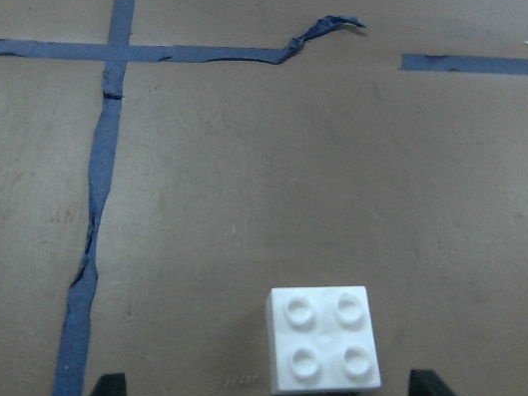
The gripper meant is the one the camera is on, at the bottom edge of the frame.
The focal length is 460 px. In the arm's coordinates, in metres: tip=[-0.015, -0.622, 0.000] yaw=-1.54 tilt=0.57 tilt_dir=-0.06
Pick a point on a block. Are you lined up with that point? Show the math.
Block: at (321, 339)
Going straight down, the gripper lands at: (265, 386)
Gap right in the image ≈ 0.015 m
Gap up in the image ≈ 0.011 m
Image right, in the arm's axes = (cos(yaw), sin(yaw)) = (cos(-1.54), sin(-1.54)) = (0.031, -1.000)
Image up, in the arm's axes = (-sin(yaw), cos(yaw)) = (1.000, 0.031)
Move = gap right · image right + gap up · image up = 0.015 · (0.031, -1.000) + 0.011 · (1.000, 0.031) = (0.011, -0.015) m
Target = tip + move = (-0.015, -0.622) + (0.011, -0.015) = (-0.004, -0.637) m
Distance to move = √(0.011² + (-0.015)²) = 0.019 m
Lined up (within 0.02 m)? 0.019 < 0.02, so yes
